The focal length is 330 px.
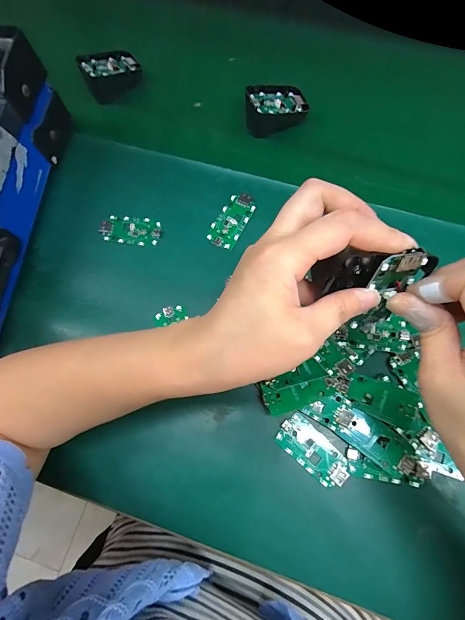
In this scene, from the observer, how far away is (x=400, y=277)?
0.636 feet

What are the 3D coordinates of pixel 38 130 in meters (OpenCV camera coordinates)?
(-0.196, -0.181, 0.336)

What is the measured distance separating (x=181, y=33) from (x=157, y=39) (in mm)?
98

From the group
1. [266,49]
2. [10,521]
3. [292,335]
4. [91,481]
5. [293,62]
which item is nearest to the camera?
[292,335]

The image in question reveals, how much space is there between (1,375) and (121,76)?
14.74 inches

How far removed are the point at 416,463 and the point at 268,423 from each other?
0.123 metres

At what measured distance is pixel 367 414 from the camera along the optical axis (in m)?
0.280

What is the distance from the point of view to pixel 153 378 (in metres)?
0.188

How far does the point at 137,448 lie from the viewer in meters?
0.288

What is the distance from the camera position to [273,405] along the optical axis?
0.922 ft

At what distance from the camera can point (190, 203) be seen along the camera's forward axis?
0.358 meters

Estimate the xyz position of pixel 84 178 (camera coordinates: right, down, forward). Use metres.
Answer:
(-0.166, -0.148, 0.375)

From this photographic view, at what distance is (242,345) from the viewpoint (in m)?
0.161

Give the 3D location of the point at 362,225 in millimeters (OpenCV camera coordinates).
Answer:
(60, -39, 154)

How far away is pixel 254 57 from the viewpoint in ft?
4.356

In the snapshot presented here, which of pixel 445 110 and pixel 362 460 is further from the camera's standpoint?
pixel 445 110

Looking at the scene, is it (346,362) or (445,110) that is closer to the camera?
(346,362)

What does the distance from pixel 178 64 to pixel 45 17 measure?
1.692ft

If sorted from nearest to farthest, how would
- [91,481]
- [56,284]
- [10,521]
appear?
[10,521], [91,481], [56,284]

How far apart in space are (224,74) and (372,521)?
4.989 feet

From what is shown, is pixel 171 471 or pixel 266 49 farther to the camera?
pixel 266 49

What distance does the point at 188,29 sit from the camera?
3.778ft

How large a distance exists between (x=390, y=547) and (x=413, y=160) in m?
1.213
